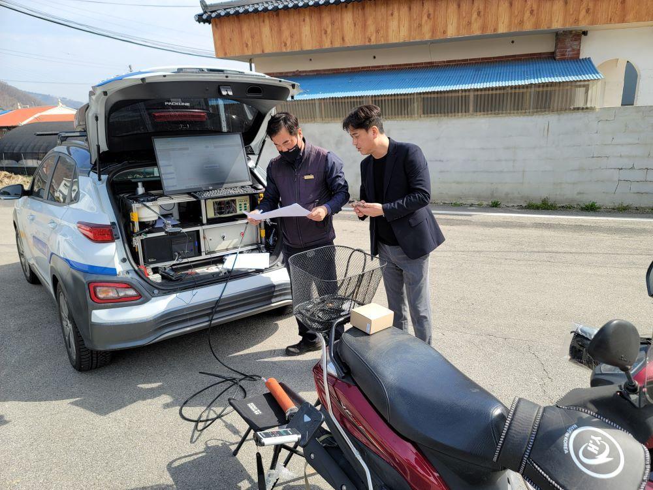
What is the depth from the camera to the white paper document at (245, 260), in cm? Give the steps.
Edge pixels: (223, 261), (269, 261)
True size across the view: about 38.9 cm
Apparent size = 269 - 223 = 46 px
Focal length: about 450 px
Distance from the camera = focal length * true size / apparent size = 450 * 38.9 / 46 = 380.5 cm
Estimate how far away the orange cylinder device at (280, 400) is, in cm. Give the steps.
Edge pixels: (268, 378), (293, 415)
True size across the view: about 25.1 cm
Apparent size = sqrt((293 - 268)^2 + (415 - 378)^2) = 45 px
Distance from the camera = focal length * true size / apparent size = 450 * 25.1 / 45 = 251.0 cm
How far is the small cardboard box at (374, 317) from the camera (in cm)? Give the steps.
Edge pixels: (350, 318), (393, 318)
True size across the view: about 20.6 cm
Apparent size = 393 - 350 = 43 px
Distance from the camera = focal length * true size / apparent size = 450 * 20.6 / 43 = 215.6 cm
